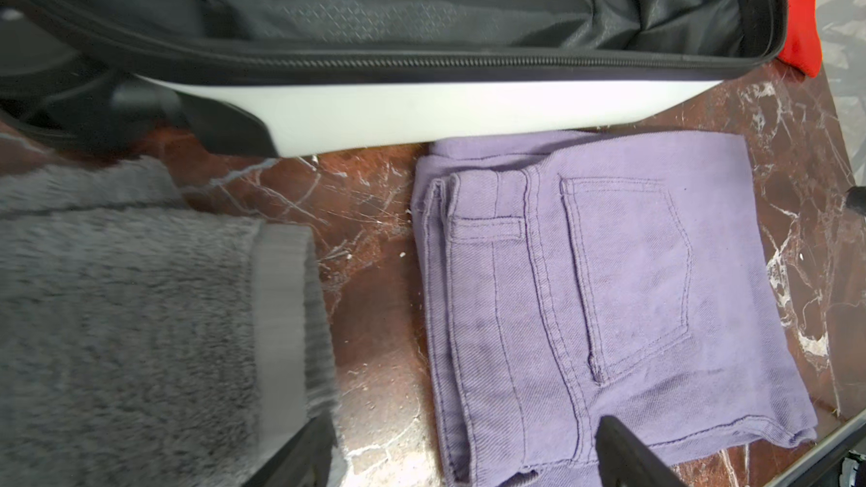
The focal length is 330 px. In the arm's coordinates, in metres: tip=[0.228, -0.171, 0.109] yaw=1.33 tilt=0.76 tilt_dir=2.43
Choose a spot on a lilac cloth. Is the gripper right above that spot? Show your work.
Lilac cloth: pixel (602, 302)
Where the gripper would land: (389, 378)
Offset right in the image ≈ 0.136 m
Offset up in the image ≈ 0.041 m
Image right, in the arm's axes = (cos(yaw), sin(yaw)) = (cos(1.33), sin(1.33)) = (0.238, 0.971)
Image up, in the arm's axes = (-sin(yaw), cos(yaw)) = (-0.971, 0.238)
Move = offset right × image right + offset up × image up = 0.136 × (0.238, 0.971) + 0.041 × (-0.971, 0.238) = (-0.007, 0.142) m
Target = tip + move = (0.228, -0.171) + (-0.007, 0.142) = (0.221, -0.029) m
Length of the move = √((-0.007)² + 0.142²) = 0.142 m
Lined up (within 0.02 m)? 0.142 ≥ 0.02, so no
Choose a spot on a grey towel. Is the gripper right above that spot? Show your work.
Grey towel: pixel (169, 368)
Where the gripper would land: (389, 378)
Offset right in the image ≈ -0.087 m
Offset up in the image ≈ 0.016 m
Image right, in the arm's axes = (cos(yaw), sin(yaw)) = (cos(1.33), sin(1.33)) = (0.238, 0.971)
Image up, in the arm's axes = (-sin(yaw), cos(yaw)) = (-0.971, 0.238)
Move = offset right × image right + offset up × image up = -0.087 × (0.238, 0.971) + 0.016 × (-0.971, 0.238) = (-0.036, -0.081) m
Target = tip + move = (0.228, -0.171) + (-0.036, -0.081) = (0.192, -0.252) m
Length of the move = √((-0.036)² + (-0.081)²) = 0.089 m
Lined up (within 0.02 m)? 0.089 ≥ 0.02, so no
